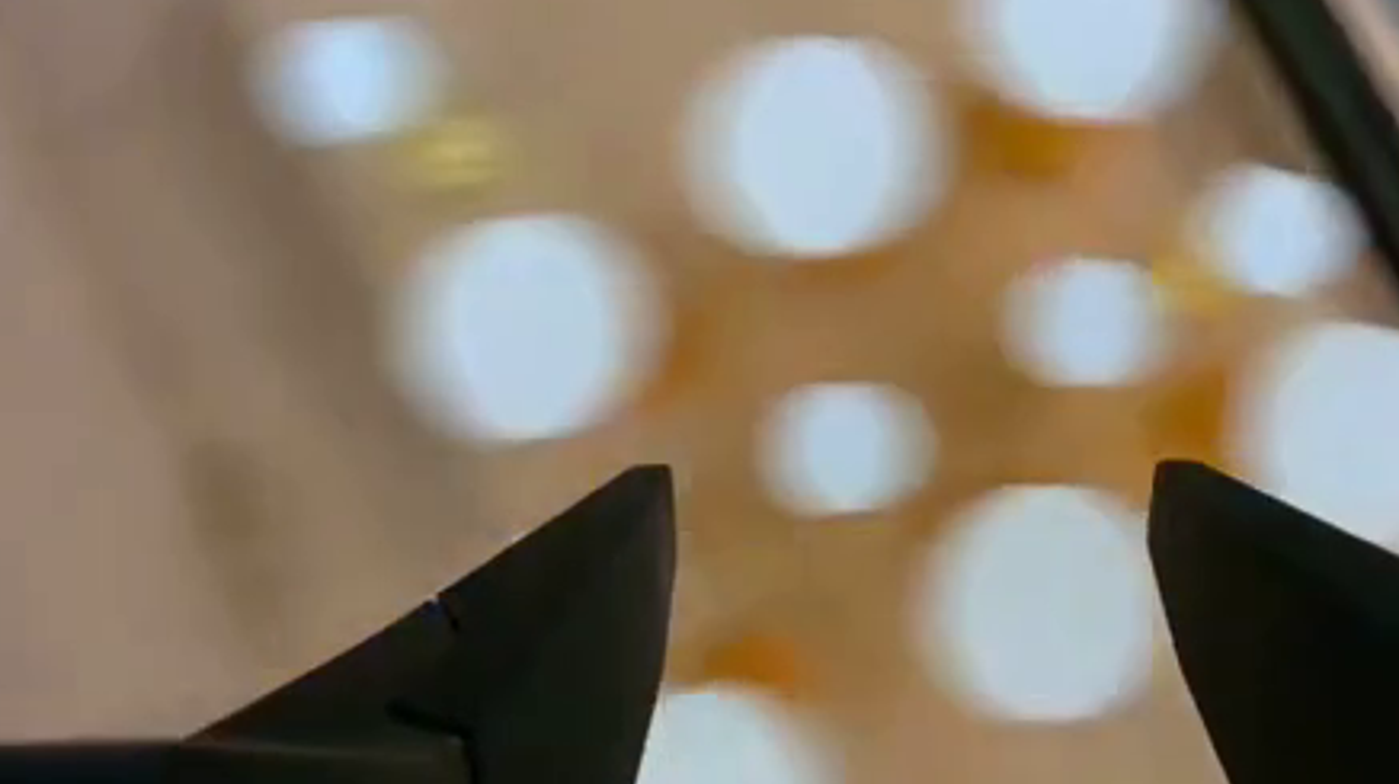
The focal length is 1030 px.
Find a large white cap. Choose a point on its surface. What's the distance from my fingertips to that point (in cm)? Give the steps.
Where the fingertips would meet: at (947, 523), depth ~ 10.9 cm
Large white cap: at (814, 145), depth ~ 20.5 cm
Ahead = object depth - fingertip depth = 20.5 - 10.9 = 9.6 cm
Right of the fingertips ~ -1.7 cm
Down from the fingertips ~ -5.9 cm
Distance = sqrt(ahead**2 + right**2 + down**2) = sqrt(9.6**2 + (-1.7)**2 + (-5.9)**2) = 11.4 cm
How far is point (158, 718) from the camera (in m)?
0.305
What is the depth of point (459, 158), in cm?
27.5
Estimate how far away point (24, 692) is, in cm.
30.7
